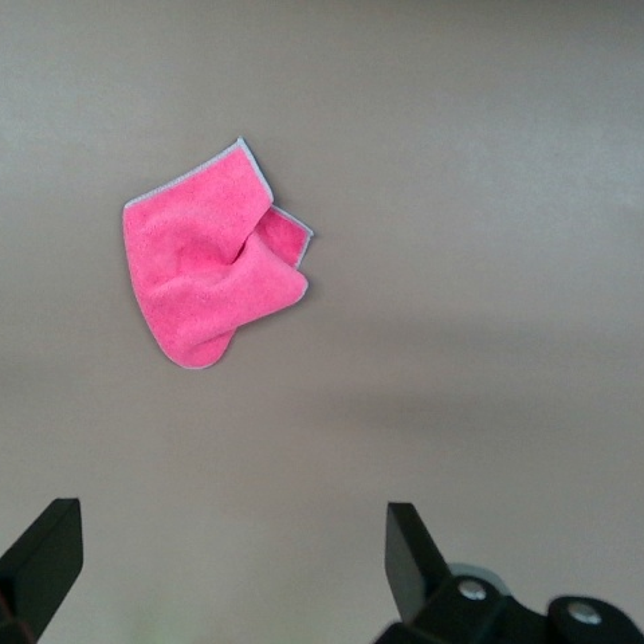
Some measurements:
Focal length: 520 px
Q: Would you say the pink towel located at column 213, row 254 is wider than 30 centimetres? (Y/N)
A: N
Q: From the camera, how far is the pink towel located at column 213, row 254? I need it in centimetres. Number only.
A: 53.8
